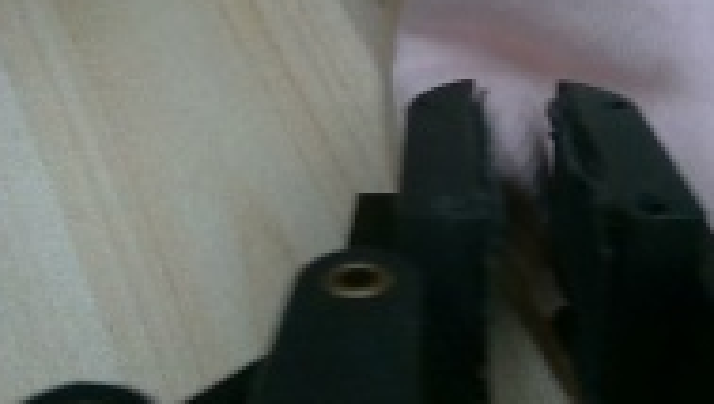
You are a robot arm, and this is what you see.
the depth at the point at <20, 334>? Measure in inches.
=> approximately 4.4 in
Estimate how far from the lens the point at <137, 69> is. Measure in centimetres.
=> approximately 12.0 cm
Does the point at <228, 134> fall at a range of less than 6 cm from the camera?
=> no
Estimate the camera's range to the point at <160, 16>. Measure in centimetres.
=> approximately 12.2 cm
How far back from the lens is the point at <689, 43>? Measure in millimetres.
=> approximately 92 mm
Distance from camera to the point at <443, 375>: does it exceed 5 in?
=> no
